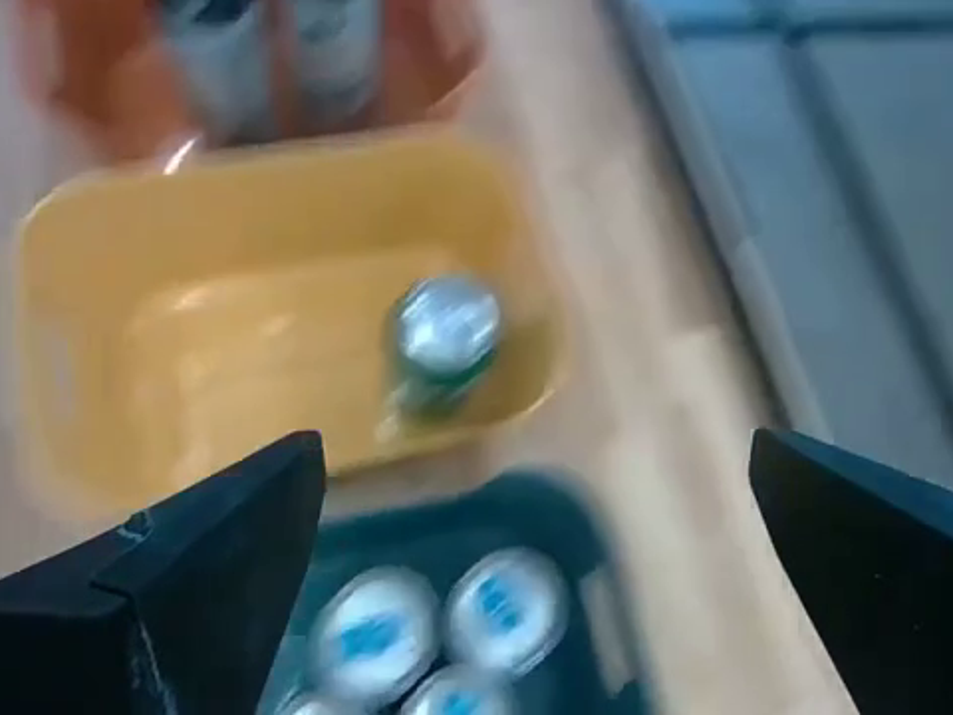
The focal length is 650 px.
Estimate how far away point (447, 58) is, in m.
0.484
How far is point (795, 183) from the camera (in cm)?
168.7
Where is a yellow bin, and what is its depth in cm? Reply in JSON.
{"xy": [211, 277], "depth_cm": 44.9}
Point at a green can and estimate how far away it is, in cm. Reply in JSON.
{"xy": [445, 316], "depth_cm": 35.1}
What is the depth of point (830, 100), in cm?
181.2
